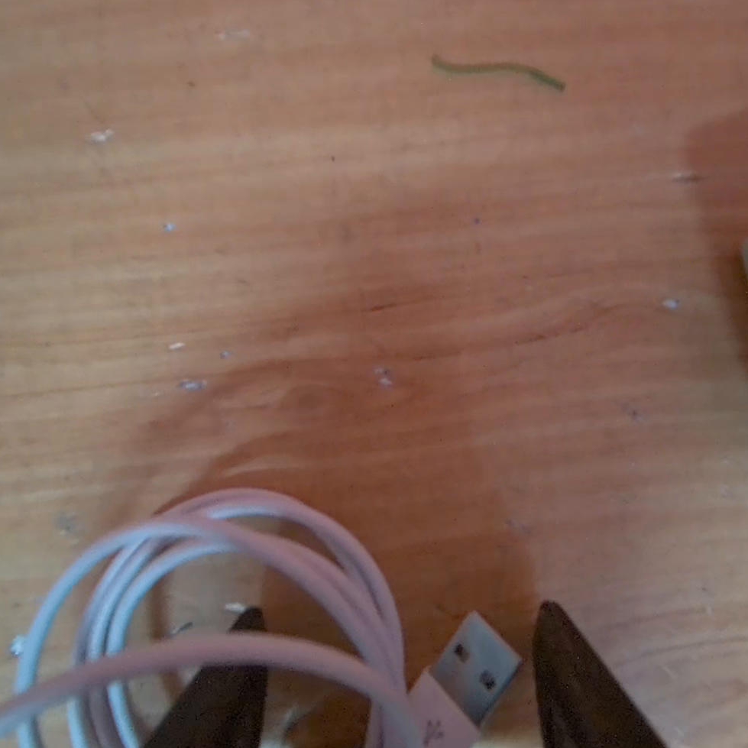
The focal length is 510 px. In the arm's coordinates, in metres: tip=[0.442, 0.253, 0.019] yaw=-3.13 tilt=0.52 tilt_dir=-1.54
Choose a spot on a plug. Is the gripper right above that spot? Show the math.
Plug: pixel (458, 688)
Spot straight below the gripper: (408, 634)
Gap right in the image ≈ 0.010 m
Gap up in the image ≈ -0.010 m
Image right, in the arm's axes = (cos(yaw), sin(yaw)) = (cos(-3.13), sin(-3.13)) = (-1.000, -0.012)
Image up, in the arm's axes = (-sin(yaw), cos(yaw)) = (0.012, -1.000)
Move = gap right × image right + gap up × image up = 0.010 × (-1.000, -0.012) + (-0.010) × (0.012, -1.000) = (-0.010, 0.010) m
New position = tip + move = (0.442, 0.253) + (-0.010, 0.010) = (0.432, 0.263) m
Distance to move = √((-0.010)² + 0.010²) = 0.014 m
Lined up (within 0.02 m)? 0.014 < 0.02, so yes
